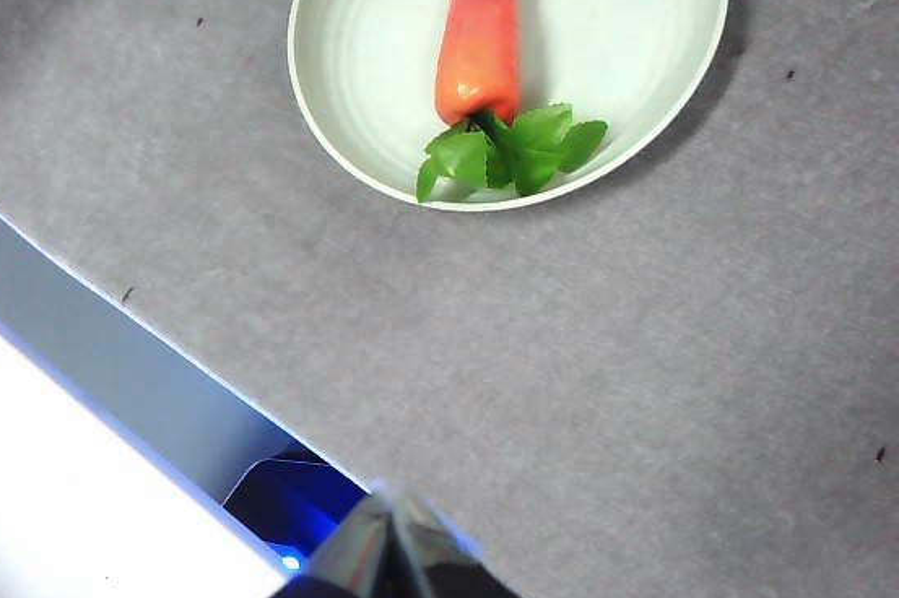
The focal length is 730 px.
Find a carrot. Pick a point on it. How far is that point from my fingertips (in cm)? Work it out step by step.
Where the fingertips would meet: at (391, 507), depth ≈ 13.4 cm
Carrot: at (478, 69), depth ≈ 31.5 cm
Forward = object depth - fingertip depth = 31.5 - 13.4 = 18.1 cm
Right of the fingertips ≈ 3.7 cm
Down from the fingertips ≈ -15.4 cm
Distance = √(forward² + right² + down²) = √(18.1² + 3.7² + (-15.4)²) = 24.1 cm
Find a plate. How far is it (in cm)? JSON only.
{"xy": [618, 47], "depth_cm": 34.2}
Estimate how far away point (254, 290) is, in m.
0.368
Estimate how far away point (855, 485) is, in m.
0.283
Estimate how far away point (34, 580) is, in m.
0.368
